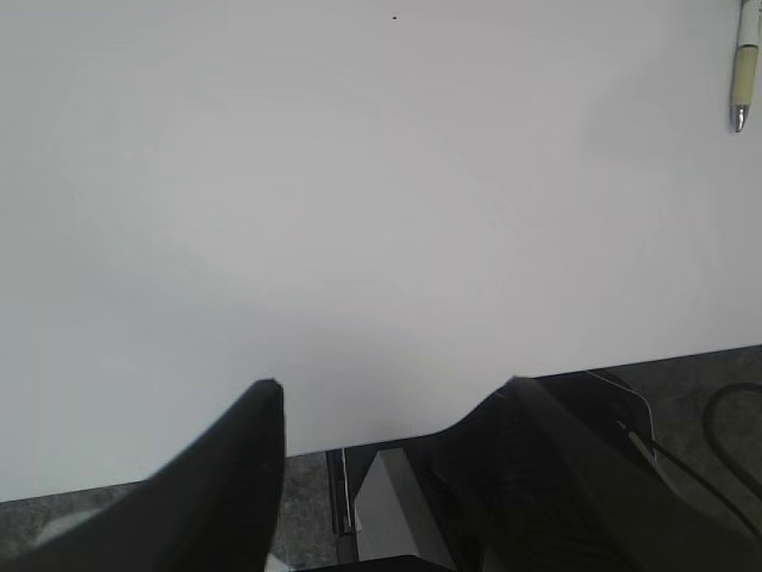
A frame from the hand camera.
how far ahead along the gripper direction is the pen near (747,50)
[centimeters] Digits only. 28.9
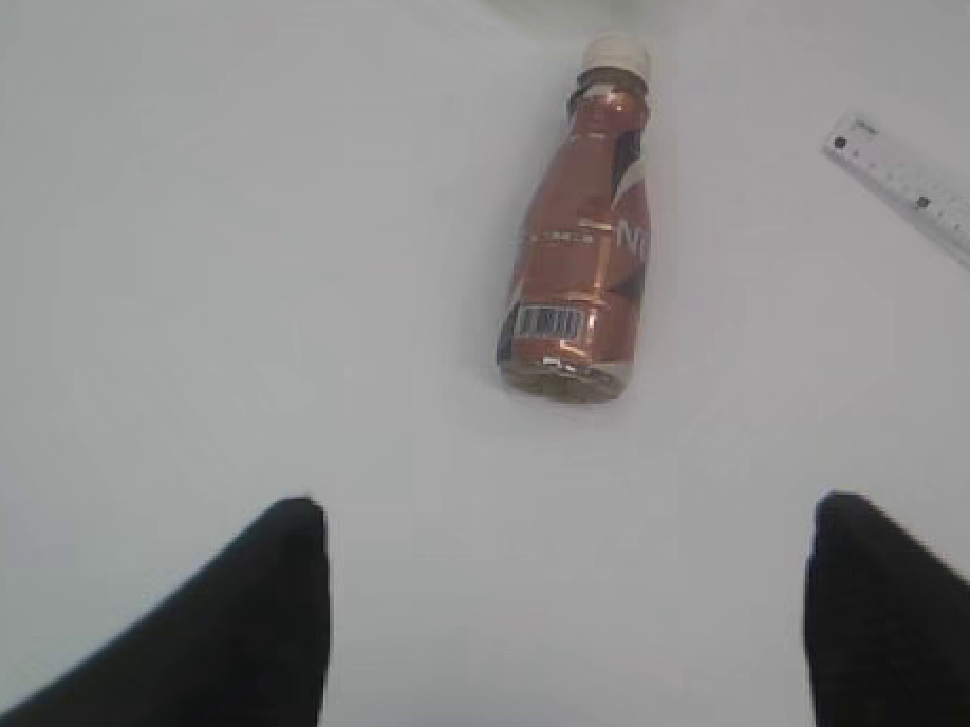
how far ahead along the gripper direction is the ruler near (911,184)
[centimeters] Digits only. 40.4
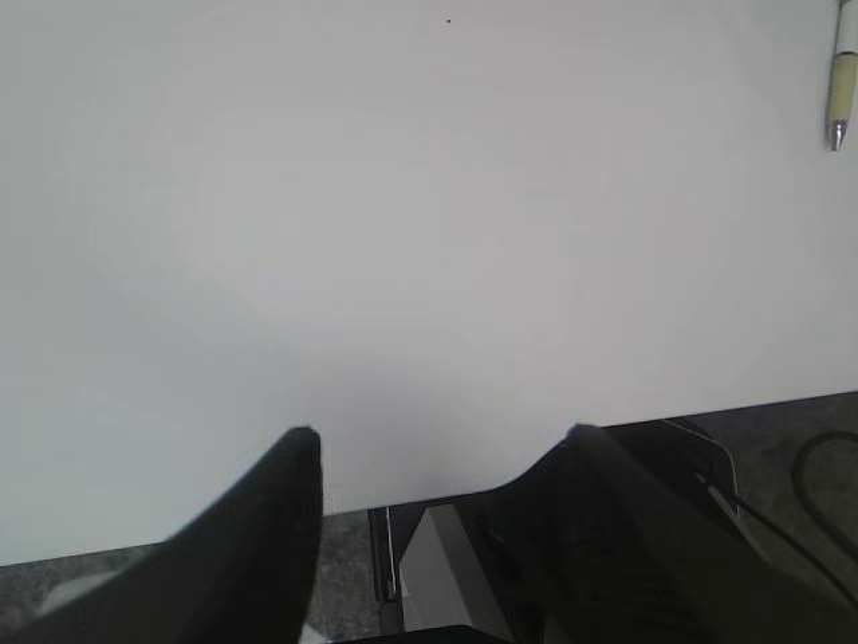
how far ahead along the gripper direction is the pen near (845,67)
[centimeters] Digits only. 28.6
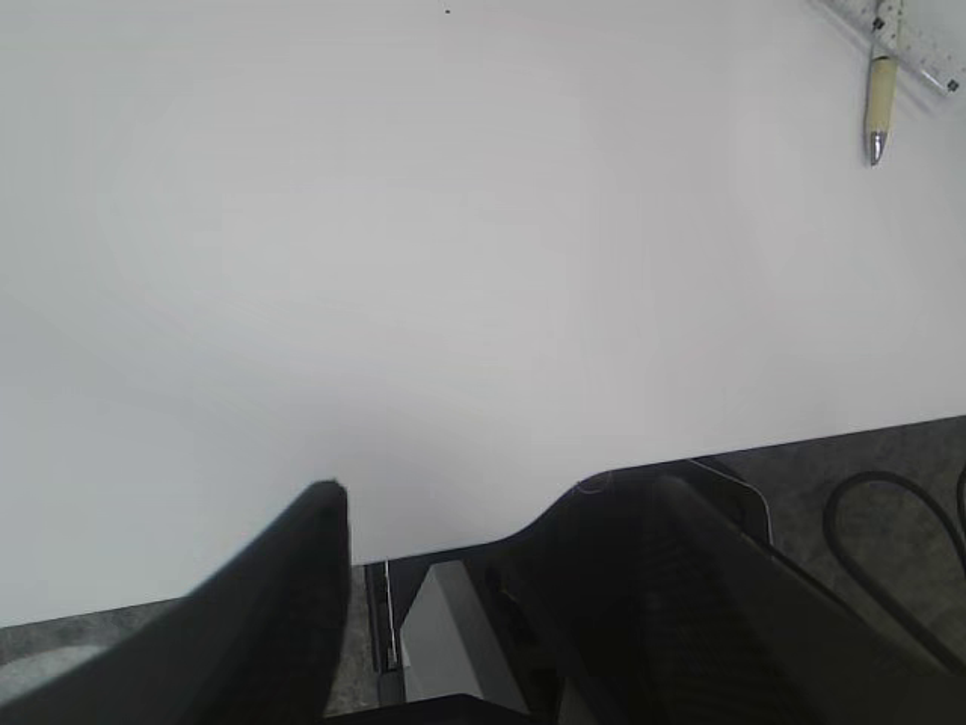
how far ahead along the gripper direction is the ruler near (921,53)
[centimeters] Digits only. 31.5
